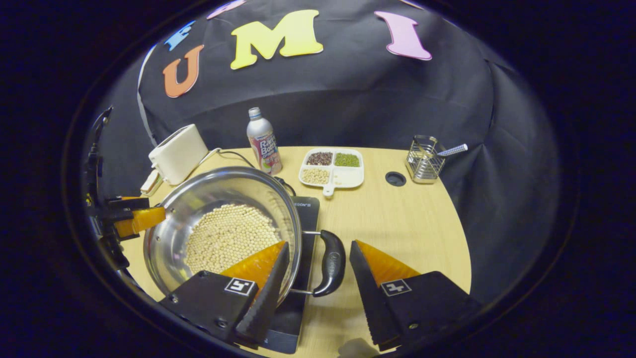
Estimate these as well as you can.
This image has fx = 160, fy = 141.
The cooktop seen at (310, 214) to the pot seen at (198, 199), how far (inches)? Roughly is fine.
8

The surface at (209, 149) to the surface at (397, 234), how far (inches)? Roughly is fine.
36

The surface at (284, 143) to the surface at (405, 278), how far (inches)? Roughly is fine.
26

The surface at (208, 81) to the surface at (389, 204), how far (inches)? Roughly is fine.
33

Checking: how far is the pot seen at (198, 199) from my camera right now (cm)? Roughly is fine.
24

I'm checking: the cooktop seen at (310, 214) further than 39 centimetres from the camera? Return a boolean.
false

